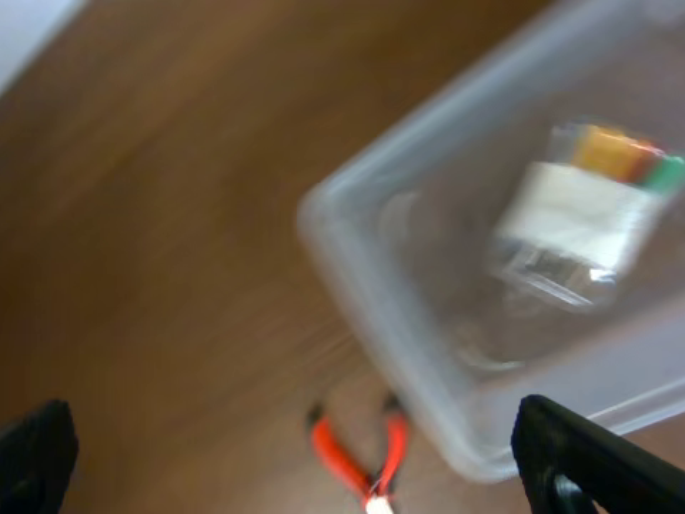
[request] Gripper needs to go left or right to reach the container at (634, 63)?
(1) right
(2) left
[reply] (1) right
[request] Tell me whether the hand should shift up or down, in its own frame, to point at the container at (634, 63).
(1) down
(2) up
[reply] (2) up
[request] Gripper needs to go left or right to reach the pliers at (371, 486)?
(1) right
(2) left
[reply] (1) right
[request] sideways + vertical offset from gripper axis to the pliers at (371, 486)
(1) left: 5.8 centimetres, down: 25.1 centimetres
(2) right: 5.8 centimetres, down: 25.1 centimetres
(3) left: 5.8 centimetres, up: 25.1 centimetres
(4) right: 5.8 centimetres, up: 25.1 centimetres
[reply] (2) right: 5.8 centimetres, down: 25.1 centimetres
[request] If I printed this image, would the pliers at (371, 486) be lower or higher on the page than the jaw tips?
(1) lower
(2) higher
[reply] (1) lower
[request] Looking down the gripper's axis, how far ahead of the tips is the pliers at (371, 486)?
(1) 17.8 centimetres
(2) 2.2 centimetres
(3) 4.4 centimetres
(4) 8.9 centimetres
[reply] (1) 17.8 centimetres
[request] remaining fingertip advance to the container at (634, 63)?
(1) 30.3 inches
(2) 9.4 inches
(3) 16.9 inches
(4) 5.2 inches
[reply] (2) 9.4 inches
